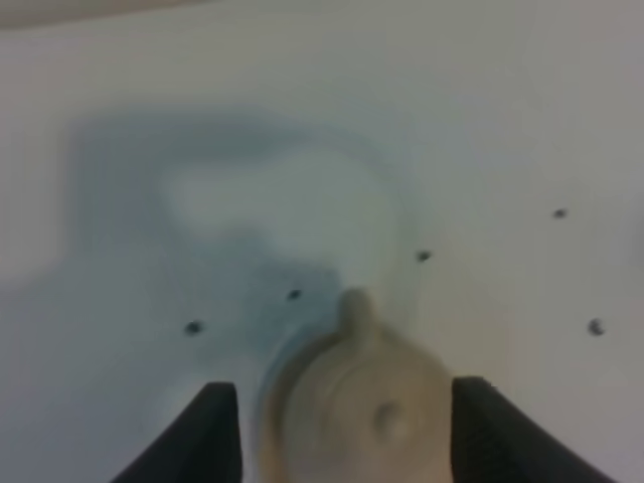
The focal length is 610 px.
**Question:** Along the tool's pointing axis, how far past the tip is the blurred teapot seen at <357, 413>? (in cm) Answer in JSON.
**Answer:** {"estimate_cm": 10.7}

